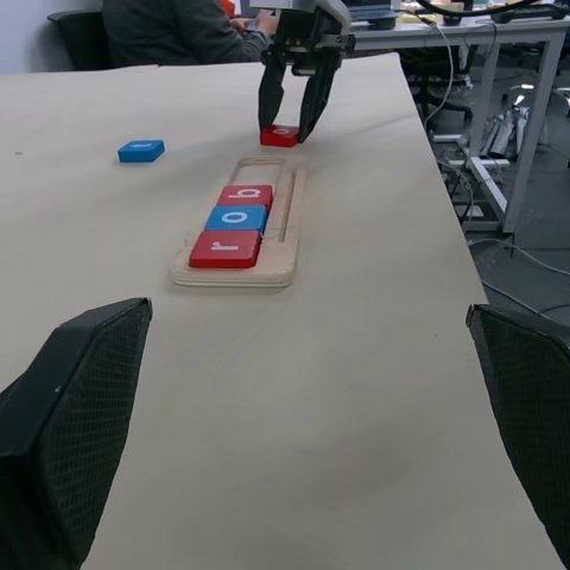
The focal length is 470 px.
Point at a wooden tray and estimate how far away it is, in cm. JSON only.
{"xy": [273, 270], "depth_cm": 22.2}
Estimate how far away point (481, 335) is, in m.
0.096
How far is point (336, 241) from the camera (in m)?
0.258
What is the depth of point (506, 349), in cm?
8.6
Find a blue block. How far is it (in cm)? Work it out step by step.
Location: (139, 151)
Edge pixels: (118, 151), (164, 151)
Apparent size = 164 - 118 = 46 px
Physical size: about 3.7 cm
Depth = focal length * physical size / apparent size = 470 * 3.7 / 46 = 37.8 cm
